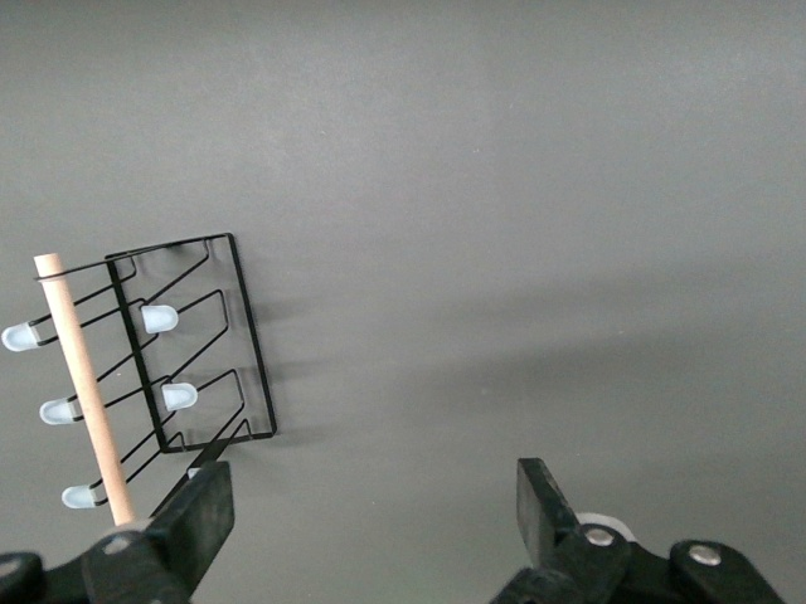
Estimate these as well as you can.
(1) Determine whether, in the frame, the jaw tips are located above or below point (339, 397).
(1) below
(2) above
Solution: 1
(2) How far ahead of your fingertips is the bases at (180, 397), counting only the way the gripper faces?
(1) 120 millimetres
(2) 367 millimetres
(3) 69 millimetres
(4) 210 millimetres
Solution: 4
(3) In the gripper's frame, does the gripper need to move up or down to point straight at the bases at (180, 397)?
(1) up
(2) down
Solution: 2
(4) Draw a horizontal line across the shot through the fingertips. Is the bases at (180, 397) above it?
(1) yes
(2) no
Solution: 1
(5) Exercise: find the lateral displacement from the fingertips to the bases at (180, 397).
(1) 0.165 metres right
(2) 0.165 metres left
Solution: 2
